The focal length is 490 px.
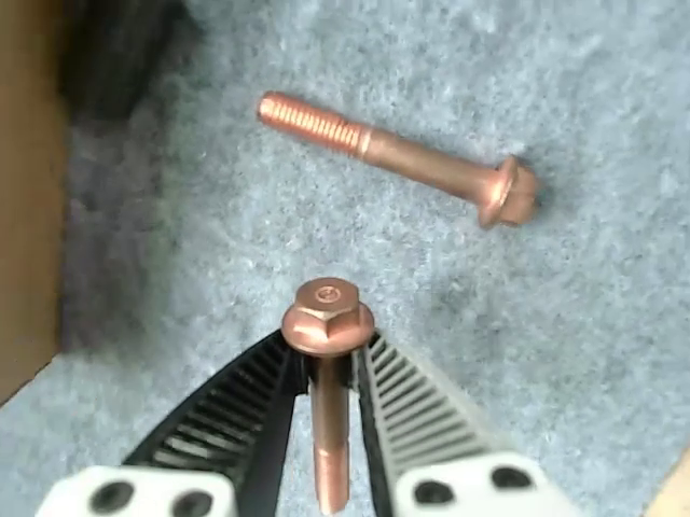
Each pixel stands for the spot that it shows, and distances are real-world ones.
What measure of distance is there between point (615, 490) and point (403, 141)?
0.488ft

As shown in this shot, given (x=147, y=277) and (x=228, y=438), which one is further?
(x=147, y=277)

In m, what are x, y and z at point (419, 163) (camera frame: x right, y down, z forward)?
(0.020, -0.025, 0.126)

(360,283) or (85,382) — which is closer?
(360,283)

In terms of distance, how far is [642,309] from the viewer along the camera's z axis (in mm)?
147

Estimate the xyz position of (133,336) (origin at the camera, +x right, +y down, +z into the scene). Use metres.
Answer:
(-0.072, 0.026, 0.165)

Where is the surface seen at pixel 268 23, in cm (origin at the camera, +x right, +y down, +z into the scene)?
(-1.9, -5.9, 12.2)

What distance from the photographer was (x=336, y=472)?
0.14 metres

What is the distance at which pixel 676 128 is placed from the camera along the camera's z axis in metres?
0.13

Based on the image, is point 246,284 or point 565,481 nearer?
point 246,284

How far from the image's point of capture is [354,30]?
121mm

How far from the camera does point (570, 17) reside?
0.12 metres

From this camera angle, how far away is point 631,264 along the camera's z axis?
0.464ft

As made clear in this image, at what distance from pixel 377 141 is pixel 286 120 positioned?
2.4 centimetres

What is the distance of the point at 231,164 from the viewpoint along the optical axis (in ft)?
0.45

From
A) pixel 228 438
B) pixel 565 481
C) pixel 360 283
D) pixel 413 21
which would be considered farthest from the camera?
pixel 565 481

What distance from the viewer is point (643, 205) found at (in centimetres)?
13.4

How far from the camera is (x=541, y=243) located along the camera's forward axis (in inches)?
5.54

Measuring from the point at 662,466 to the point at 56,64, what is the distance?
8.84 inches

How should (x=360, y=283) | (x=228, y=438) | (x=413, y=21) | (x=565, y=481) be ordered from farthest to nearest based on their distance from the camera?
(x=565, y=481)
(x=360, y=283)
(x=413, y=21)
(x=228, y=438)

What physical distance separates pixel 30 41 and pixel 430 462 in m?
0.12

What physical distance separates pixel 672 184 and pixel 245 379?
0.12 meters

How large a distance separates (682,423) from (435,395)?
118 millimetres
